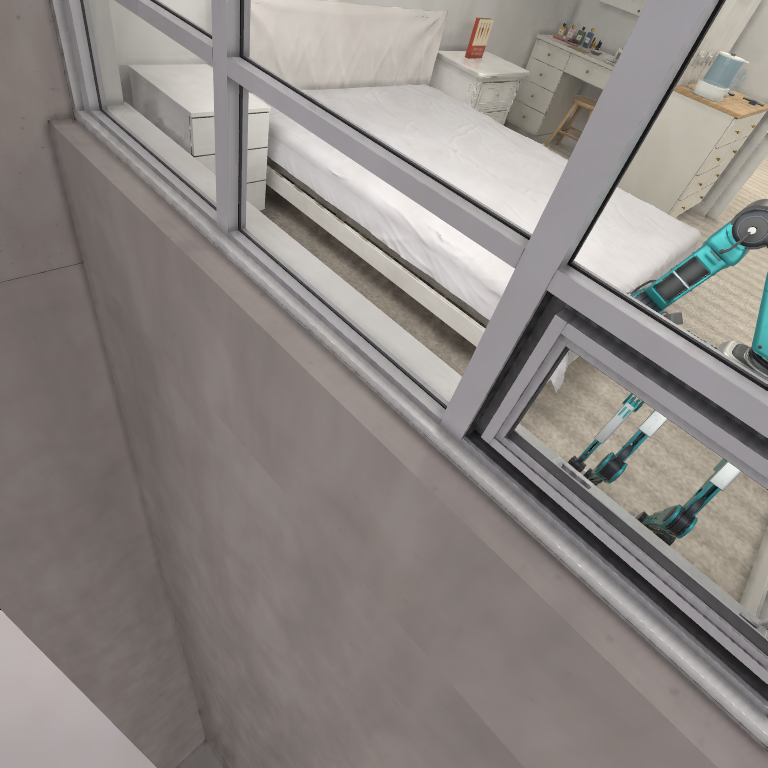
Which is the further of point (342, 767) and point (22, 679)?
point (22, 679)

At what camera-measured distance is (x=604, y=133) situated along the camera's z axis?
2.223ft

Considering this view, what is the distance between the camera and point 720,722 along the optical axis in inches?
35.01

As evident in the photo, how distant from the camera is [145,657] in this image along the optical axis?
238.17 inches

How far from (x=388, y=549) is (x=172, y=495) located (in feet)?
7.195

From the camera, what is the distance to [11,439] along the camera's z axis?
2635 millimetres

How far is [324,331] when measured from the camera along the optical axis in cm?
132.5

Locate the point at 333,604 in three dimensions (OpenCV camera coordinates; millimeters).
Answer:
(-192, 837, 1834)

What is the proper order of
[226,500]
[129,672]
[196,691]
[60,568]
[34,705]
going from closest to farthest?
[226,500]
[60,568]
[129,672]
[196,691]
[34,705]

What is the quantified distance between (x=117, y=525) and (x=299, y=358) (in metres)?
3.398

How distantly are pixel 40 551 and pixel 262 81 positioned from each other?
11.908 ft

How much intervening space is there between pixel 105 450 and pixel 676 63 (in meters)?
3.518

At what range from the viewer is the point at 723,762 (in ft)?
2.770

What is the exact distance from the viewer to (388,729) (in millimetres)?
1986

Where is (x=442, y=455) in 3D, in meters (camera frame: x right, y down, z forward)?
(0.141, 0.173, 1.168)

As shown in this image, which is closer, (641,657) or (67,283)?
(641,657)

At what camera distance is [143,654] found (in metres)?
5.940

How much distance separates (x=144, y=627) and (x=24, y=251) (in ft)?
15.973

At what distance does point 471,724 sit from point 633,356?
48.59 inches

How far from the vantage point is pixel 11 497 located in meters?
2.893

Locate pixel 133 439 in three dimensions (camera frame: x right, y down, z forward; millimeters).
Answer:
(-1655, 367, 3191)

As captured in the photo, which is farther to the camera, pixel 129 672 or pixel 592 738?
pixel 129 672

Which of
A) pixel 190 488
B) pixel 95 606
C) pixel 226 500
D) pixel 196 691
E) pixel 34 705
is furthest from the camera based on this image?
pixel 34 705
